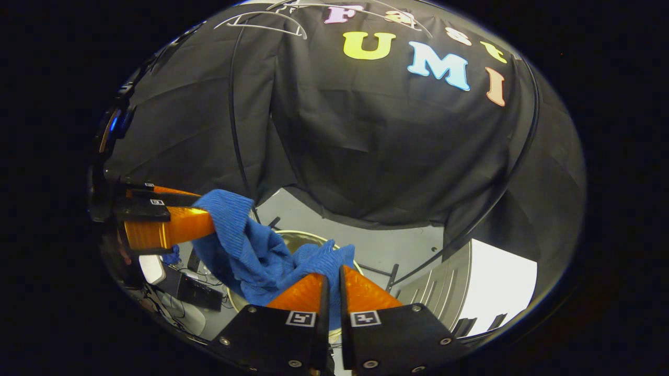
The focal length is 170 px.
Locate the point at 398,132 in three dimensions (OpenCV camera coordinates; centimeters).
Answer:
(29.1, -30.9, 69.5)

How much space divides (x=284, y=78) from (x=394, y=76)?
0.583 m

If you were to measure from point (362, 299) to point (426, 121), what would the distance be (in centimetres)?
82.5

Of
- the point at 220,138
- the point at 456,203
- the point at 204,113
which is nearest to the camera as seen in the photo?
the point at 204,113

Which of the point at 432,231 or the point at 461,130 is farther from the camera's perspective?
the point at 432,231

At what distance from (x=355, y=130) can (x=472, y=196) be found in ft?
2.830

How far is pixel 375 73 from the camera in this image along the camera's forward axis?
0.576 m

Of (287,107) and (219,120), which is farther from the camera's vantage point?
(287,107)

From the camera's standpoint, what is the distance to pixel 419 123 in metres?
0.653

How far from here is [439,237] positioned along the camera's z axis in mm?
1028

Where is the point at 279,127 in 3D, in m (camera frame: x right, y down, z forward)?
(-0.334, -0.436, 0.892)

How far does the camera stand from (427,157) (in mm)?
748

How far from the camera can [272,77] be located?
735 mm

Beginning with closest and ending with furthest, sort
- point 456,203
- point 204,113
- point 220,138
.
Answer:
point 204,113, point 220,138, point 456,203

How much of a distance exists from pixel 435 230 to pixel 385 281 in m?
0.600

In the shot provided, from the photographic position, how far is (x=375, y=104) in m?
0.650

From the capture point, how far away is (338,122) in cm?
74.2

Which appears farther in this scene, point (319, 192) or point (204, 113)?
point (319, 192)

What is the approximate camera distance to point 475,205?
2.552 feet

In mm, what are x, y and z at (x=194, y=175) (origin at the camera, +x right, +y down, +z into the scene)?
(-715, -96, 625)

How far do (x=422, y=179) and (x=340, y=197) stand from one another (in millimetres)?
483

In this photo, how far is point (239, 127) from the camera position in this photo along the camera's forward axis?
752 mm

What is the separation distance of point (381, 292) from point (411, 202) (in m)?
0.948
